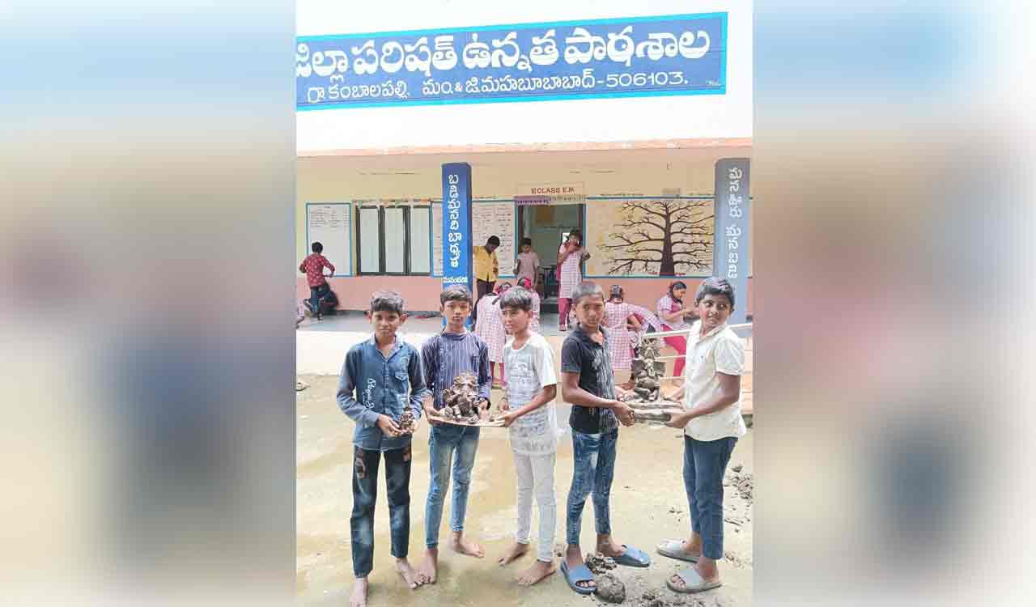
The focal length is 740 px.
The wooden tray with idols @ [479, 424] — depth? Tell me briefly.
380 centimeters or so.
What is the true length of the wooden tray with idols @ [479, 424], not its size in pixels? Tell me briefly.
40 centimeters or so.
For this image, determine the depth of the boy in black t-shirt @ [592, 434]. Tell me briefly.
383 centimeters from the camera.
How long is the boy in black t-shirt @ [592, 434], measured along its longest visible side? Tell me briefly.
My estimate is 160 centimeters.
